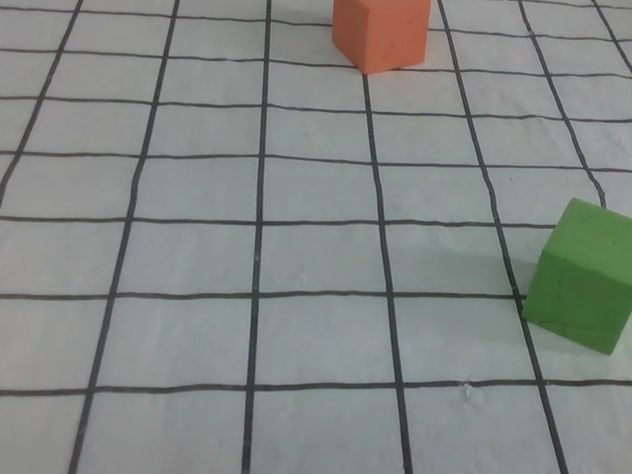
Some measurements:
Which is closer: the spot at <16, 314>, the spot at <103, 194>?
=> the spot at <16, 314>
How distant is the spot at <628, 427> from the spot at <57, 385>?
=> 18.6 cm
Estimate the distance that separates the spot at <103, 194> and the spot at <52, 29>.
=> 13.4 cm
